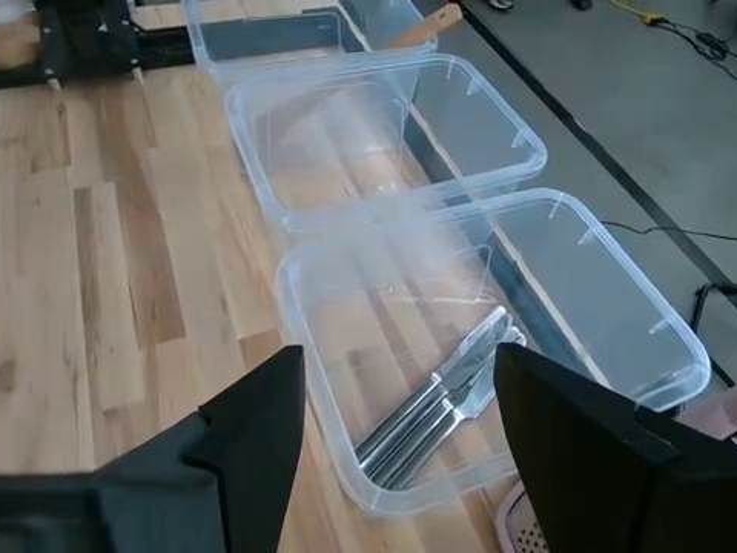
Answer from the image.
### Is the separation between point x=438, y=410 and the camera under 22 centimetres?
Nope

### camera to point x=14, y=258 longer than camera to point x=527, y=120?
Nope

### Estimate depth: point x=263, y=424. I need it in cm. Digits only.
7.2

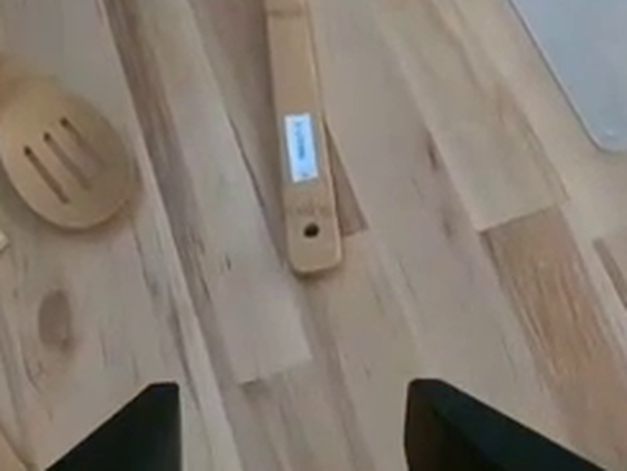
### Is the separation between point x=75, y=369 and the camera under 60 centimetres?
Yep

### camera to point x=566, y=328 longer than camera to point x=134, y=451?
Yep

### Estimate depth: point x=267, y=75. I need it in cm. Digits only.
43.0

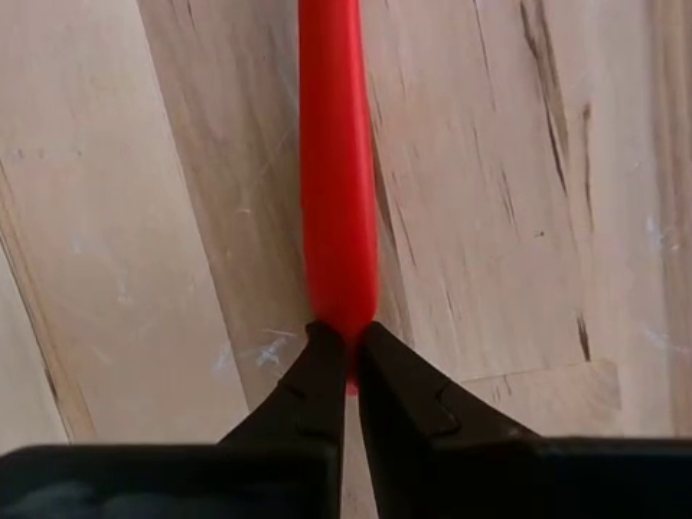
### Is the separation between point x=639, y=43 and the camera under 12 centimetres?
Yep

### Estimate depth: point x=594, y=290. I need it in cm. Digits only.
10.3

